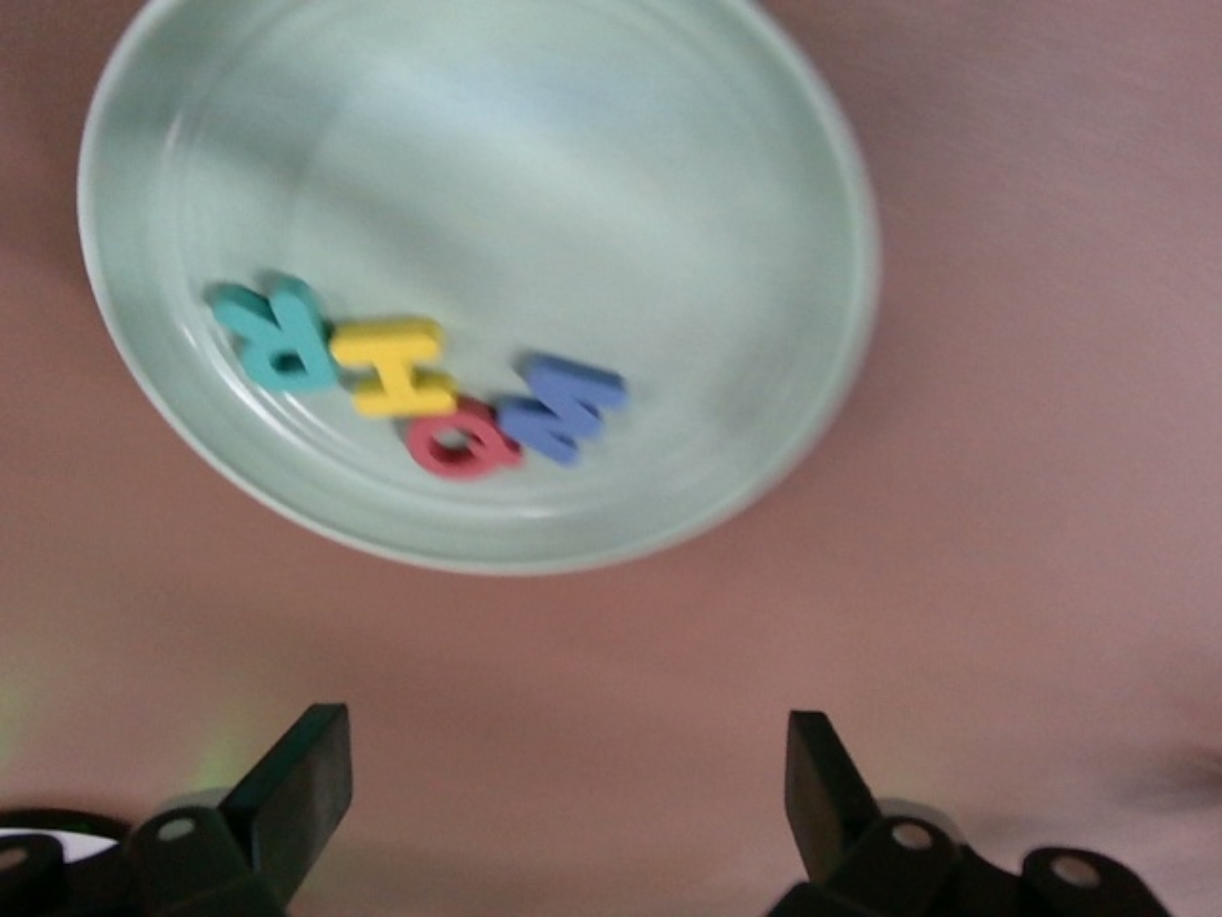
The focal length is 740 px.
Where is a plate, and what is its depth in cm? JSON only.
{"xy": [617, 186], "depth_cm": 19.3}
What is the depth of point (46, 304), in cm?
21.1
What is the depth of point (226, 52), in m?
0.156
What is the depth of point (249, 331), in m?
0.209
